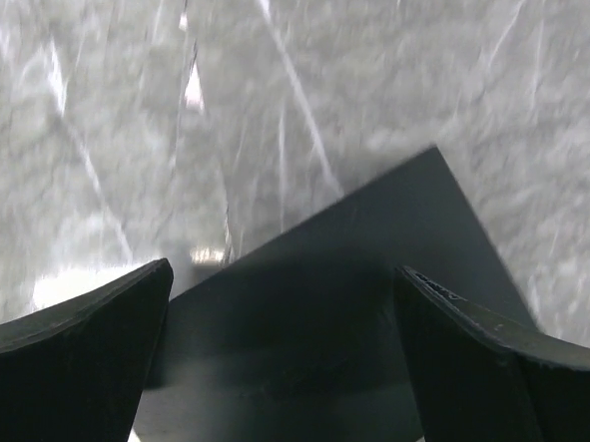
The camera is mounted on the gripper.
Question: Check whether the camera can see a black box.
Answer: Yes

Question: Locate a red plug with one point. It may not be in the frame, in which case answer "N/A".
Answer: N/A

